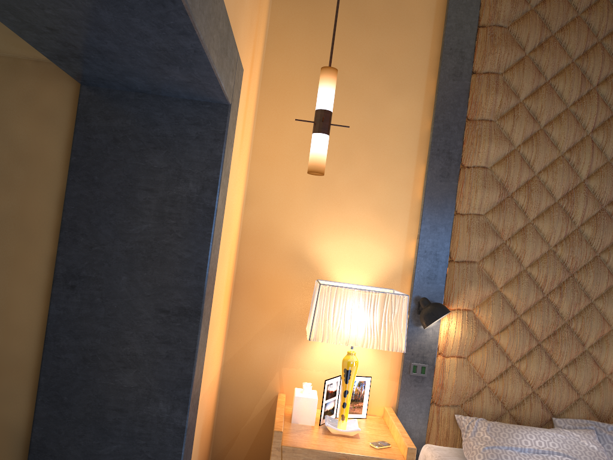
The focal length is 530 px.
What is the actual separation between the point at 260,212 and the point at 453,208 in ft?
3.92

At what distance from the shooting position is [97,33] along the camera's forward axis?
148cm

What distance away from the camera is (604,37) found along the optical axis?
3303mm

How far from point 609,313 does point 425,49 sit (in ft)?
6.51

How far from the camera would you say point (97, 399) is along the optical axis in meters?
2.03

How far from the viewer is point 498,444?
290 centimetres

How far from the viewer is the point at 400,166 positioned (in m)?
3.33

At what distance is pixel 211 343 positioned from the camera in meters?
2.65

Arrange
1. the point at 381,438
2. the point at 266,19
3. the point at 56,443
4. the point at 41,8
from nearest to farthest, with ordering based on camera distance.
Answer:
the point at 41,8
the point at 56,443
the point at 381,438
the point at 266,19

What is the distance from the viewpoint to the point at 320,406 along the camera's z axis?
10.8ft

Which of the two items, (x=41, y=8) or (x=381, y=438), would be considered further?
(x=381, y=438)

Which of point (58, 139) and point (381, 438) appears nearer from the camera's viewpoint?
point (58, 139)

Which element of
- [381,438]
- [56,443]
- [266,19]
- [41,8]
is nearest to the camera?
[41,8]

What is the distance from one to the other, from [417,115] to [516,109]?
598 millimetres

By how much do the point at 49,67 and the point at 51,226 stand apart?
0.62m

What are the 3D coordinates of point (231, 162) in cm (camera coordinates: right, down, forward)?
(-36, -38, 255)

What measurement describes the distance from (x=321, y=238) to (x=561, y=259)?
149 centimetres

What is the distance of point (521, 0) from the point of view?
3.27 meters

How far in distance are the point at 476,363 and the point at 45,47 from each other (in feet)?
9.10

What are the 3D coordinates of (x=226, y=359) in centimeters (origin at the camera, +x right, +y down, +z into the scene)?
(-49, 73, 328)

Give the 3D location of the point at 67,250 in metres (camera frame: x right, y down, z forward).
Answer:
(-0.92, 0.03, 2.04)

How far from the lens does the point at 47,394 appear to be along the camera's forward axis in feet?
6.66
